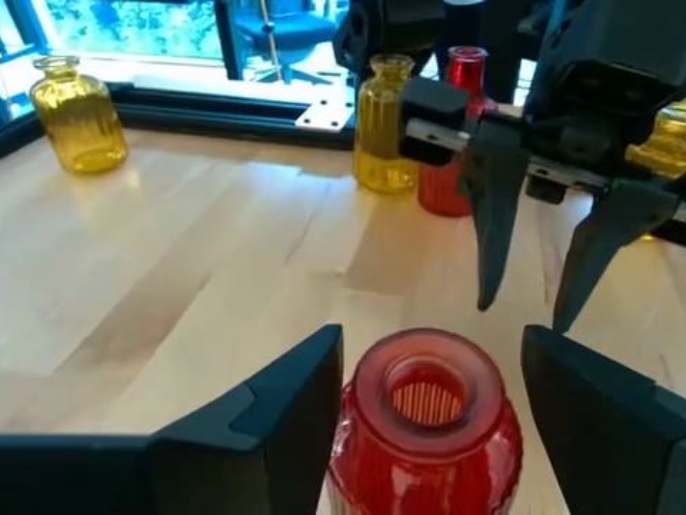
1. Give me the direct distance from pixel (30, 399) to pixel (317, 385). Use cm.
25.6 cm.
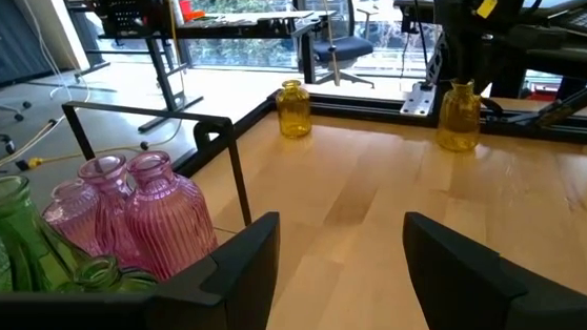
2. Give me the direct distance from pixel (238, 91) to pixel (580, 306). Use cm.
341.0 cm.
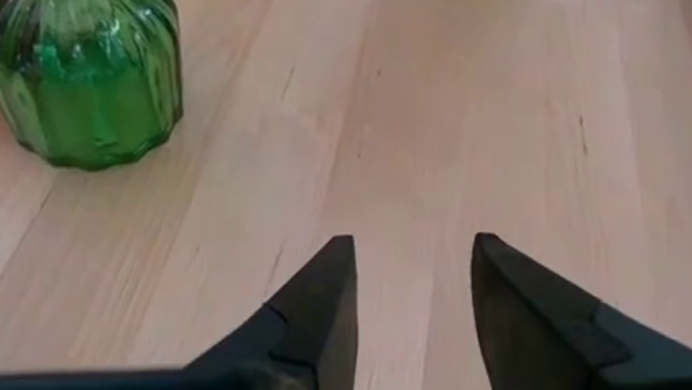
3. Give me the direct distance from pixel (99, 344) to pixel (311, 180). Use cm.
9.1 cm.
